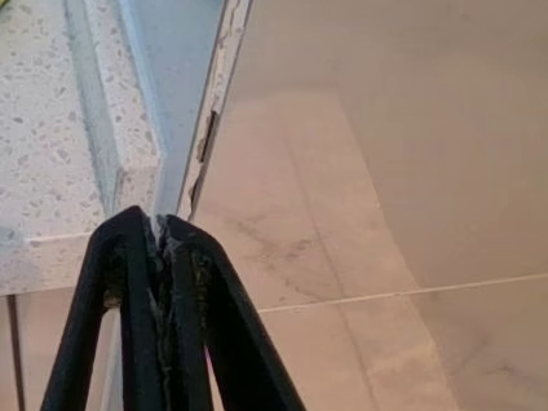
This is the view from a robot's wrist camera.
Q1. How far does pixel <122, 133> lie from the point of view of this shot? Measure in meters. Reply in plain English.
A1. Relative to the camera, pixel <122, 133> sits at a depth of 0.286 m.

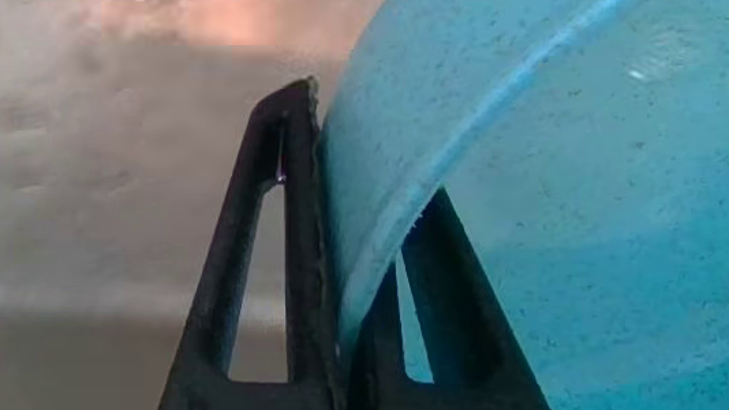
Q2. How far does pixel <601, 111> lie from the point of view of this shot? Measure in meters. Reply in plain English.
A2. Relative to the camera, pixel <601, 111> sits at a depth of 0.155 m.

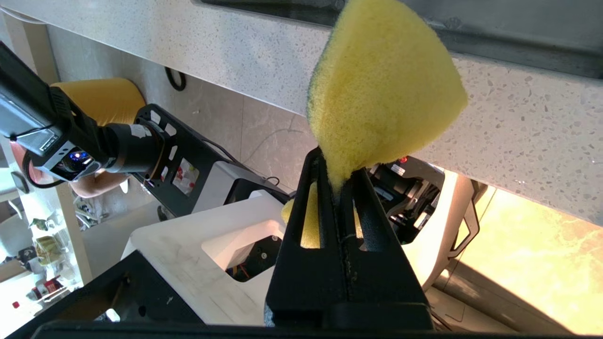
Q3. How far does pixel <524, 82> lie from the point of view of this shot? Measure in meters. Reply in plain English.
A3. Relative to the camera, pixel <524, 82> sits at a depth of 0.236 m.

